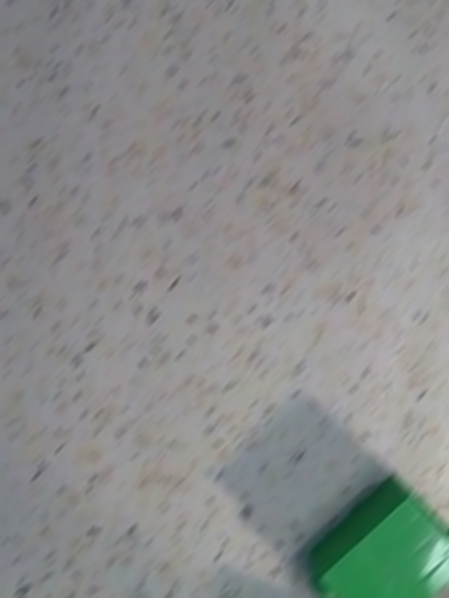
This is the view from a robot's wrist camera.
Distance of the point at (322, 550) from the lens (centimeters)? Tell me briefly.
About 25.8 centimeters from the camera.
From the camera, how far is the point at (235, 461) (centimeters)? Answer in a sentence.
The camera is 25.6 centimeters from the point at (235, 461).
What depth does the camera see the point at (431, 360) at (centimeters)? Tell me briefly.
Approximately 25.3 centimeters.
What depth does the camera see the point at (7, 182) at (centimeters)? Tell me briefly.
Maybe 23.1 centimeters.
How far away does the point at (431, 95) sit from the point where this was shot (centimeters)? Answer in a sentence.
Its depth is about 23.5 centimeters.
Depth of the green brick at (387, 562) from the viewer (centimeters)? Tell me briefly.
25.0 centimeters.
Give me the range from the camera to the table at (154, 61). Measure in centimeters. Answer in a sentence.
It's 22.6 centimeters away.
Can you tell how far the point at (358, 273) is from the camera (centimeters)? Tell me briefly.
24.5 centimeters from the camera.
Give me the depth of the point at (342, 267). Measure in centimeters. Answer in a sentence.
I'd estimate 24.5 centimeters.
